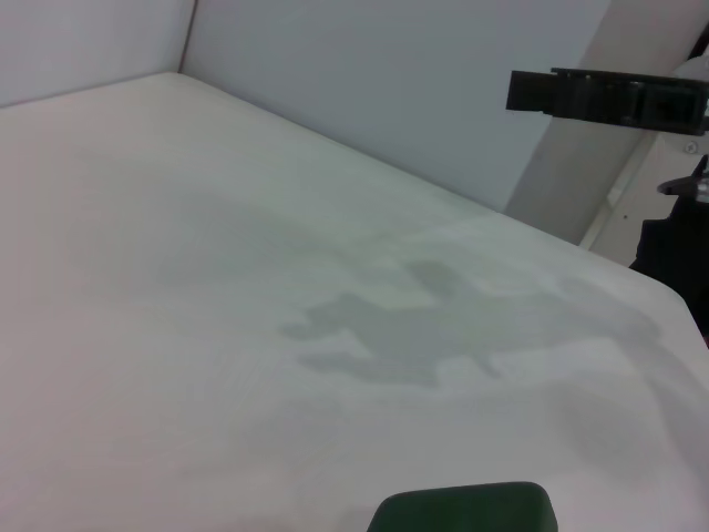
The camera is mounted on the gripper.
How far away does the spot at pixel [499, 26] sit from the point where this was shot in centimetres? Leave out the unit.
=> 65.7
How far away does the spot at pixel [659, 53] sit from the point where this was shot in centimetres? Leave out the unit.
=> 149.2
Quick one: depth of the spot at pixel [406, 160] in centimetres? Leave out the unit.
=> 73.3
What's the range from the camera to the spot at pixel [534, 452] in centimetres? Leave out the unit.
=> 37.4
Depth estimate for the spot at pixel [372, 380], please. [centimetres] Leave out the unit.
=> 37.8
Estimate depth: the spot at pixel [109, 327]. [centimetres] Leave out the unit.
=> 33.6
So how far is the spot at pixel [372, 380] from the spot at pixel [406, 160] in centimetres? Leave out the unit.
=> 40.1
